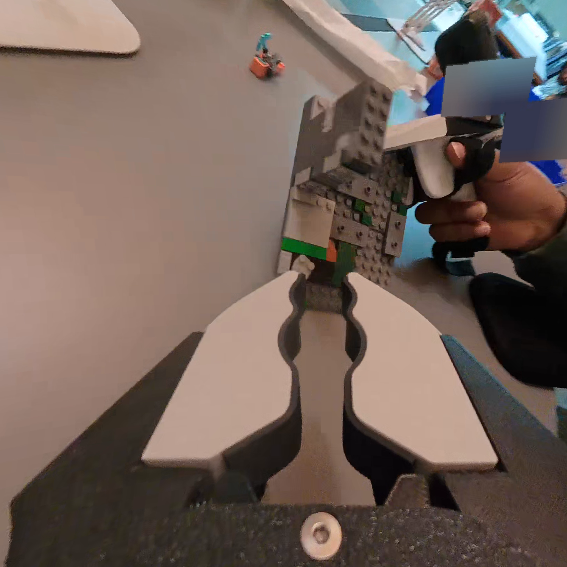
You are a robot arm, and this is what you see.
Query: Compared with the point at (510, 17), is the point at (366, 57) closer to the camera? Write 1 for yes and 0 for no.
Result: 1
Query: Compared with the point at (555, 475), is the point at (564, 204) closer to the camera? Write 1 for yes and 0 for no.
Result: 0
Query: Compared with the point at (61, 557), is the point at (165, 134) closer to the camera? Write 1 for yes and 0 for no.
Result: 0
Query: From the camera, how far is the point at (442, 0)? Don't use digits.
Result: eight hundred sixty-eight millimetres
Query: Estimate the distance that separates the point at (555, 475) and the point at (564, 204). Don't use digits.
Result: three hundred ten millimetres
